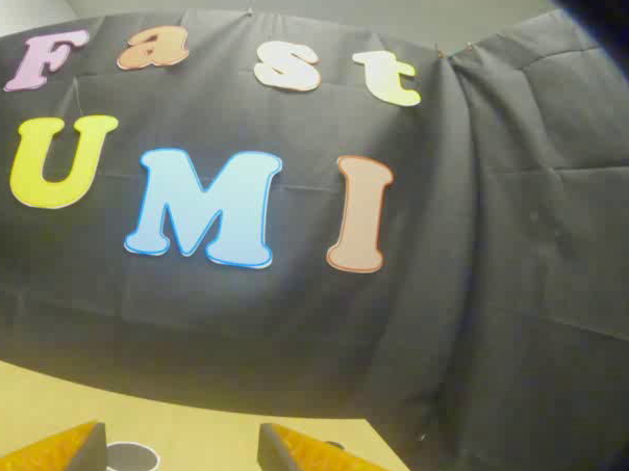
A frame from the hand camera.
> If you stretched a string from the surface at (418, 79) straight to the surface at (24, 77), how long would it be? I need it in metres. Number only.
1.254
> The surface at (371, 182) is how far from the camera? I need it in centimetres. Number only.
79.3
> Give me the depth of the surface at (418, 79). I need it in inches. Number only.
36.2
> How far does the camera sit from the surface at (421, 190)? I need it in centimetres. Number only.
82.3
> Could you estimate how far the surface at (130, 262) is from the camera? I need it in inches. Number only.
25.7
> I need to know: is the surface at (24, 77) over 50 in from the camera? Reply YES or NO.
NO.
